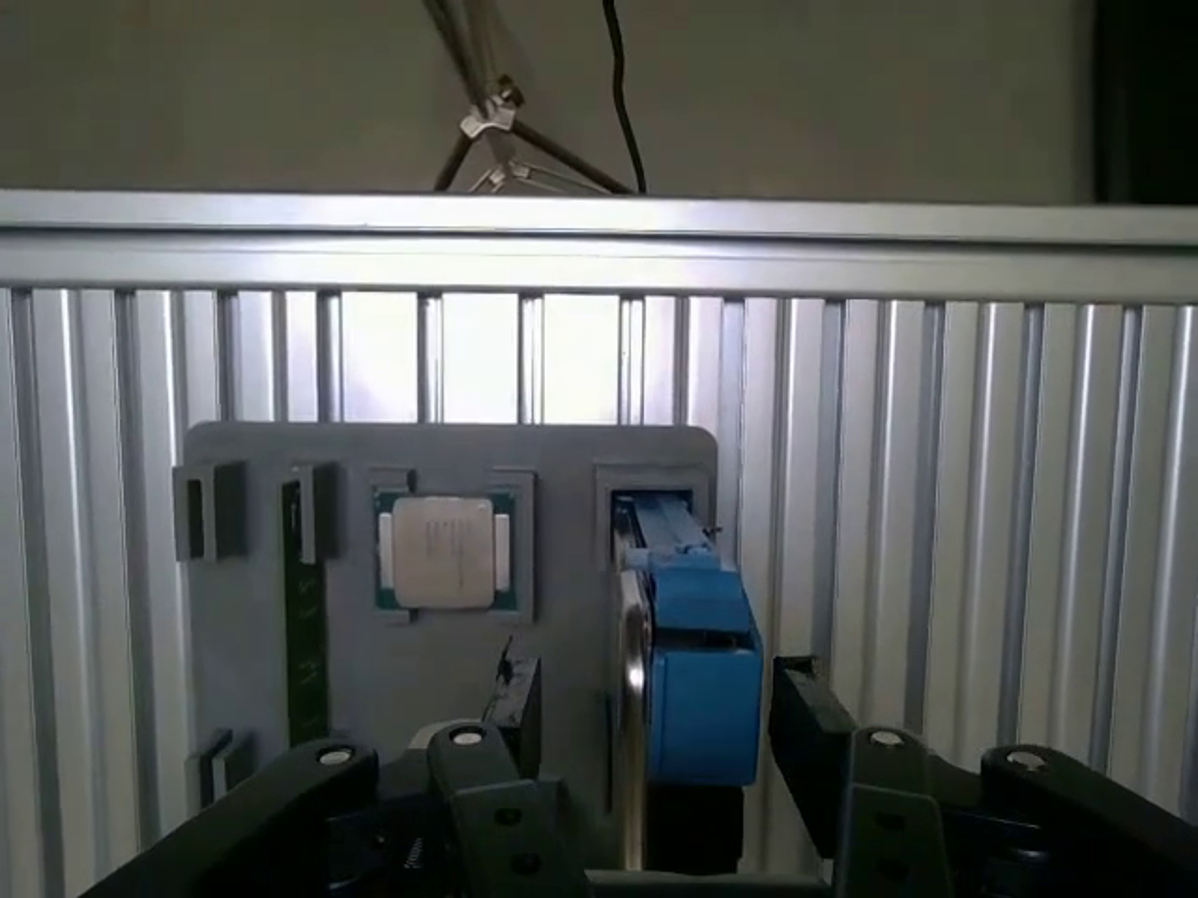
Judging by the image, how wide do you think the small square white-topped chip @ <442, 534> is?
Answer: 3.7 cm
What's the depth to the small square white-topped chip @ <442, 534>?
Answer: 26.9 cm
